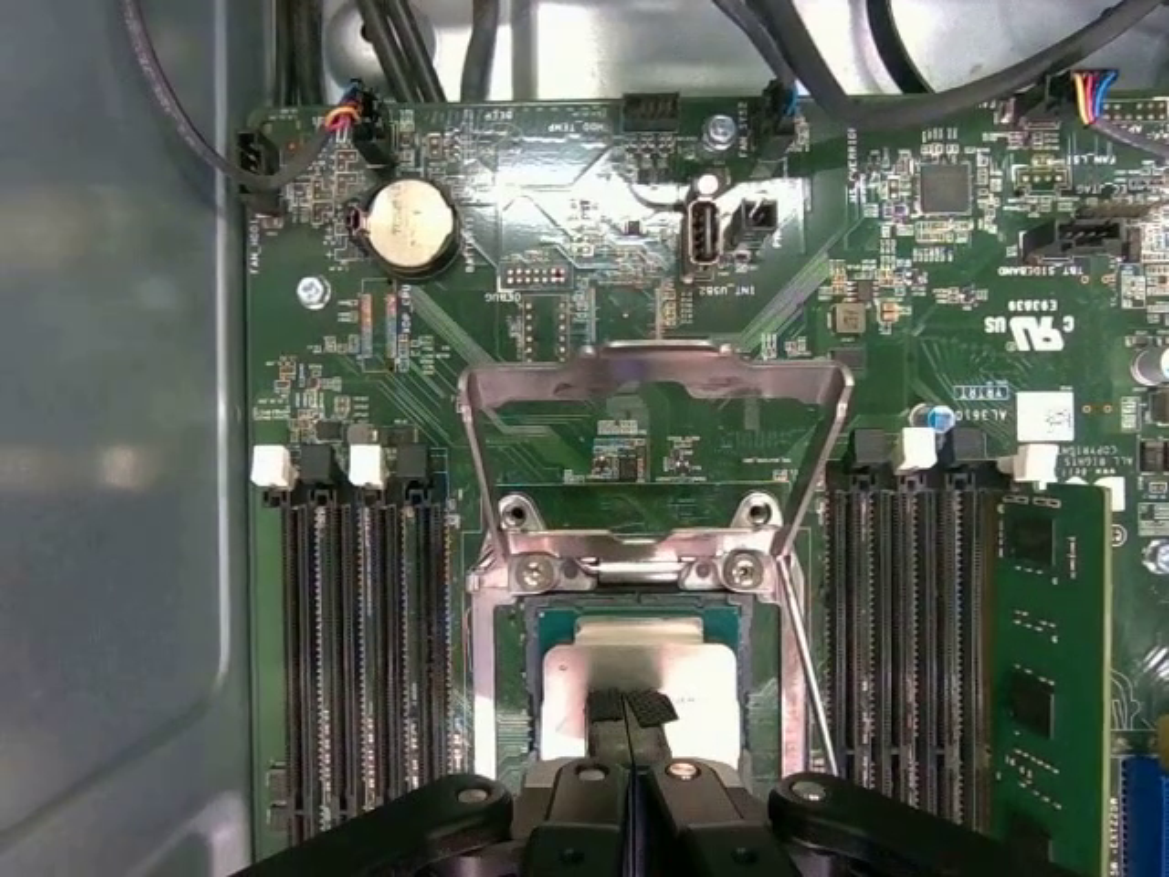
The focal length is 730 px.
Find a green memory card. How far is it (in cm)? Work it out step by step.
Pixel: (1051, 678)
Edge pixels: (1050, 490), (1050, 841)
Size in pixels = 841 − 490 = 351 px
True size ≈ 7.0 cm
Distance from the camera = focal length × true size / size in pixels = 730 × 7.0 / 351 = 14.6 cm
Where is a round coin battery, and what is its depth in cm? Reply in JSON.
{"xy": [406, 225], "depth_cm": 16.2}
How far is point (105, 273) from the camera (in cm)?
12.4
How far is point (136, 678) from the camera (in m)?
0.131
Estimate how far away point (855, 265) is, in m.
0.166
